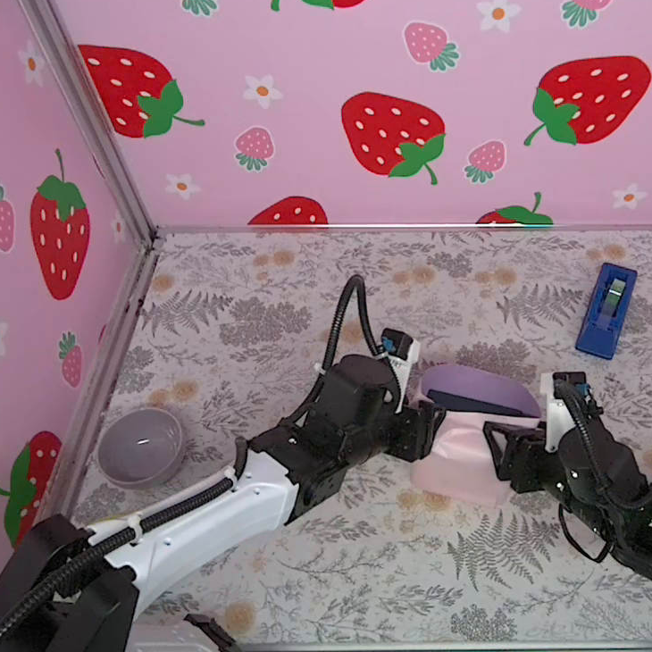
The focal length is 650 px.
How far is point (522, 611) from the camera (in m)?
0.82
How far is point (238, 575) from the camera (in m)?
0.84
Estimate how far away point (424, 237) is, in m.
1.23
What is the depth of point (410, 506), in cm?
90.4
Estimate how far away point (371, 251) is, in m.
1.21
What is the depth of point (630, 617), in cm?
81.2
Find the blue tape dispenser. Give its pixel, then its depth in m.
(606, 313), 1.045 m
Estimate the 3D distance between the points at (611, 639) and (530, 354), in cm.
42.6
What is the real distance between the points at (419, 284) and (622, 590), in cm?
57.7
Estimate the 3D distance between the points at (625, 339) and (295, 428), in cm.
62.6
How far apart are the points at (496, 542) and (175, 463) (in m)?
0.45
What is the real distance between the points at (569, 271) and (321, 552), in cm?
64.1
